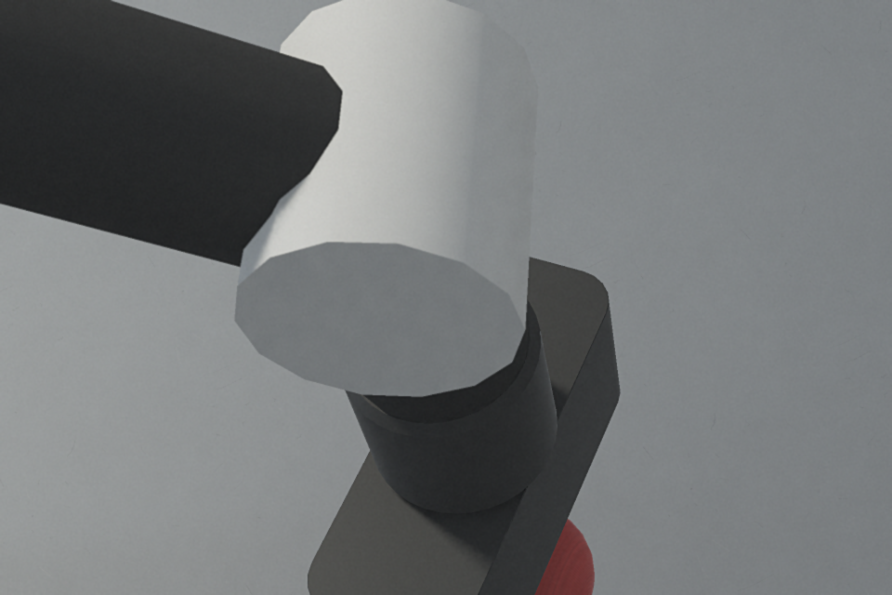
Query: Camera-to-spot at pixel (163, 203) range?
[1] 352 millimetres
[2] 707 millimetres
[3] 1419 millimetres
[4] 2850 millimetres
Result: 1
Query: If I drew a straight line from the spot at pixel (163, 203) to the spot at pixel (177, 139), how long would it be?
[1] 30 millimetres
[2] 17 millimetres
Result: 2
Query: Which one is less deep in the scene, the spot at pixel (418, 432) or the spot at pixel (635, 53)?
[1] the spot at pixel (635, 53)
[2] the spot at pixel (418, 432)
Result: 2
Query: Which is at a greater distance from the camera, the spot at pixel (267, 451) or the spot at pixel (177, 139)?
[1] the spot at pixel (267, 451)
[2] the spot at pixel (177, 139)
Result: 1
Query: Farther one, the spot at pixel (36, 29) or the spot at pixel (600, 314)?
[1] the spot at pixel (36, 29)
[2] the spot at pixel (600, 314)
Result: 2
Query: The spot at pixel (36, 29) to the spot at pixel (635, 53), how far?
[1] 628 millimetres
[2] 346 millimetres
Result: 1
Query: From the spot at pixel (267, 451), how far is the spot at pixel (418, 432)?
[1] 527 millimetres
[2] 364 millimetres
Result: 2
